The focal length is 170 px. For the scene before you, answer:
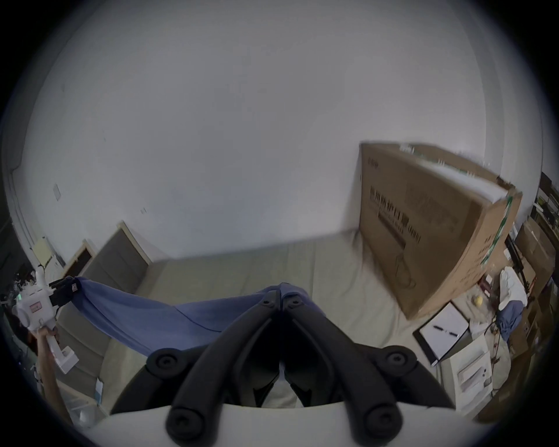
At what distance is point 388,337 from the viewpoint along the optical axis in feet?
1.291

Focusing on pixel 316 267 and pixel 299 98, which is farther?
pixel 316 267

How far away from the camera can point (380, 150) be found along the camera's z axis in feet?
1.717

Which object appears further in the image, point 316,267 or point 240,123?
point 316,267

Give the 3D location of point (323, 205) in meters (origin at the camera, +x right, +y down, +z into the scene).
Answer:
(0.225, -0.094, 0.820)

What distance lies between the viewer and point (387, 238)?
0.593 metres

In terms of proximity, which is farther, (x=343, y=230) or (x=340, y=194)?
(x=343, y=230)

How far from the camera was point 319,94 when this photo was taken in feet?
1.724

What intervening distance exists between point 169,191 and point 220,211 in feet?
1.010

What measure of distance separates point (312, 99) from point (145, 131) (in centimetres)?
79.0

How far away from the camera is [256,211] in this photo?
0.825m

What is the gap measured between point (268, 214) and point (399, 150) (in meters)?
0.666

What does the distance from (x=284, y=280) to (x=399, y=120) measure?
36.86 inches

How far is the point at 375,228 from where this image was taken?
0.706m

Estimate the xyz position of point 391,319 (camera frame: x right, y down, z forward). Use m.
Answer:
(0.404, 0.346, 0.442)

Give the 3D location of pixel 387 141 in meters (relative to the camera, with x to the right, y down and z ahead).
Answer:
(0.511, -0.389, 0.611)

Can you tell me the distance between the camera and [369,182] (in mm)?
679

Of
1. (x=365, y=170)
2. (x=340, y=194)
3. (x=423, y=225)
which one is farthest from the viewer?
(x=340, y=194)

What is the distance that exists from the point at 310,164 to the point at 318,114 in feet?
0.742

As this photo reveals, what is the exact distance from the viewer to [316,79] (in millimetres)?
487

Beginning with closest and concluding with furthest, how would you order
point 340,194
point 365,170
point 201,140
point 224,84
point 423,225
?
point 423,225 < point 224,84 < point 201,140 < point 365,170 < point 340,194

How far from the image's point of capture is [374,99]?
1.675 feet

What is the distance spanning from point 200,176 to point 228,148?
19.4 centimetres
